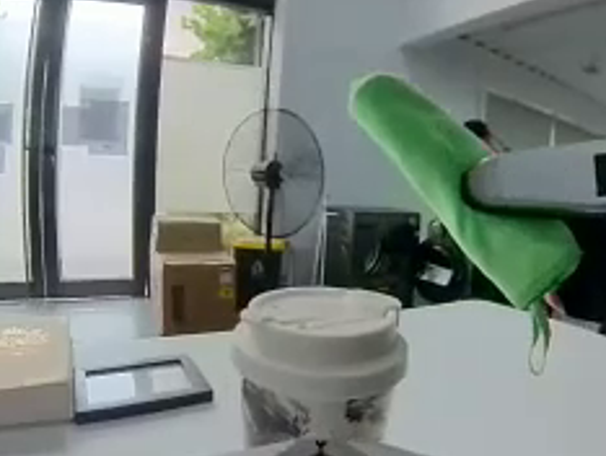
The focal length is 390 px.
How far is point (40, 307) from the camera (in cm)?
260.2
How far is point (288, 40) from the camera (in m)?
2.950
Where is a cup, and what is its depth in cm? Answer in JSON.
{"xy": [319, 353], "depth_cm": 16.5}
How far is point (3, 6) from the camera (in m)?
2.163
